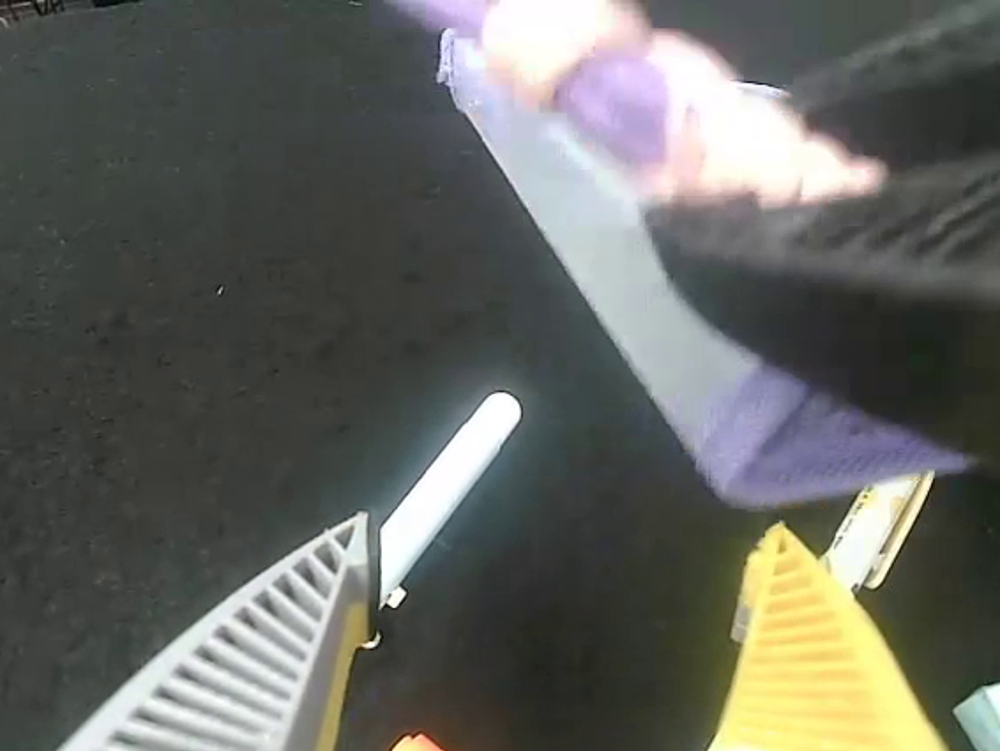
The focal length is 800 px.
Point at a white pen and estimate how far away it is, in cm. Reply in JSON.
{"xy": [444, 483], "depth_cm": 22.5}
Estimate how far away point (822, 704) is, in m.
0.091
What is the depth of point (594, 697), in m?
0.190
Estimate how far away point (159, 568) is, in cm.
21.7
